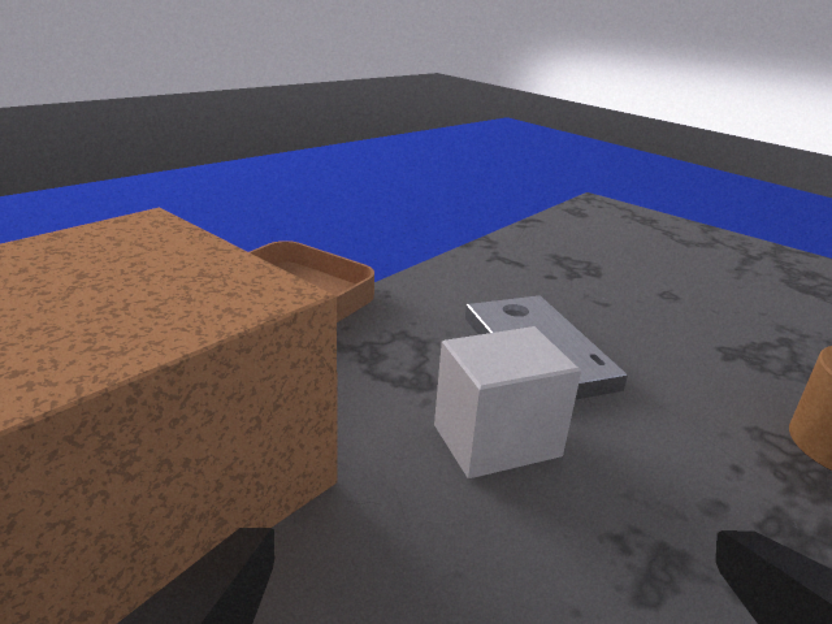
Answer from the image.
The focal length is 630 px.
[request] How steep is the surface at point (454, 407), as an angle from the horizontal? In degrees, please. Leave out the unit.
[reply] 90
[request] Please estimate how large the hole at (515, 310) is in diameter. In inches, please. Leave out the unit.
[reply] 0.6
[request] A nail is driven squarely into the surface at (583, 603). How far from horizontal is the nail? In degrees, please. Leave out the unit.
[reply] 90
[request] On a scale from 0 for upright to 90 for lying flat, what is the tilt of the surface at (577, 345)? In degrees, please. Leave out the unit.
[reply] 90
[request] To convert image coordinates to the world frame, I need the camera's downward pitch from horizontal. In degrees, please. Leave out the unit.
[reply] 29
